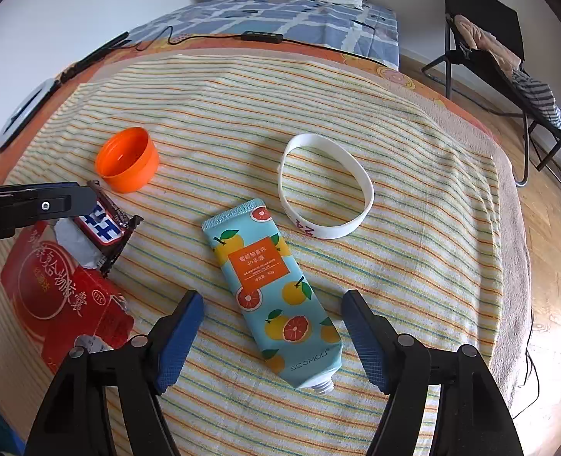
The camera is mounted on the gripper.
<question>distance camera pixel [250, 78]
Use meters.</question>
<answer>Around 0.193 m.</answer>
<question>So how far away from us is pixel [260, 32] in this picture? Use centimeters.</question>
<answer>I'd estimate 28.5 cm.</answer>
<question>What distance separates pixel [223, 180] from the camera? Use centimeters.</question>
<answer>Approximately 14.4 cm.</answer>
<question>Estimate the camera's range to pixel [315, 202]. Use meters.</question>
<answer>The camera is 0.138 m from pixel [315, 202].</answer>
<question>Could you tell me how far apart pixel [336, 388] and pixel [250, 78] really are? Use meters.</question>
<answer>My estimate is 0.249 m.</answer>
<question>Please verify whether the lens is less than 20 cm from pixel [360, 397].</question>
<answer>yes</answer>
